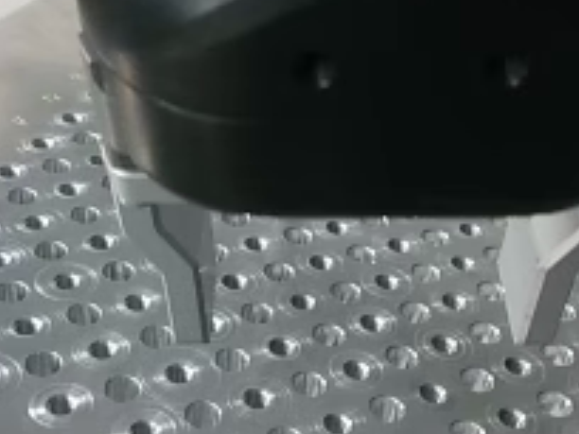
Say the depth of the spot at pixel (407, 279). It's roughly 25.1 cm from the lens.
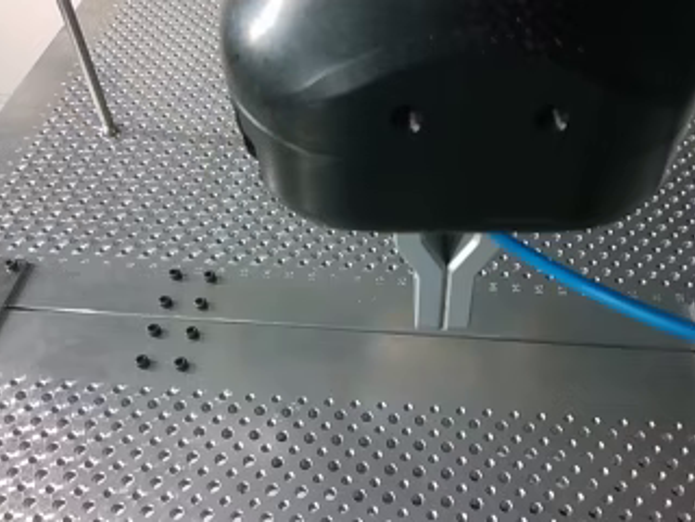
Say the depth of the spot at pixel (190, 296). It's roughly 57.1 cm from the lens.
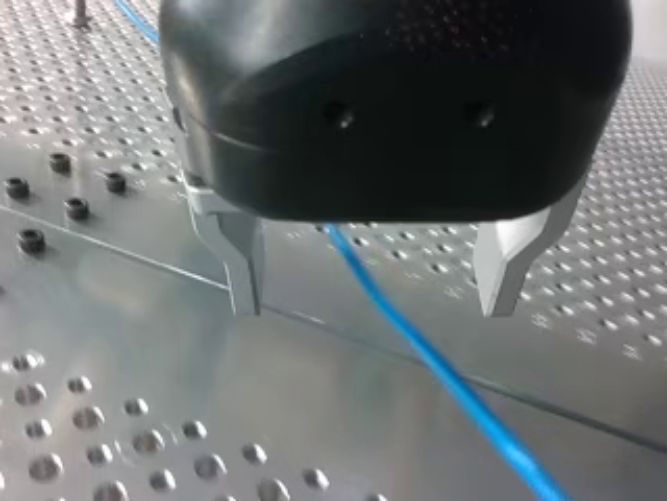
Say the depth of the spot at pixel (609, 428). It's roughly 23.6 cm from the lens.
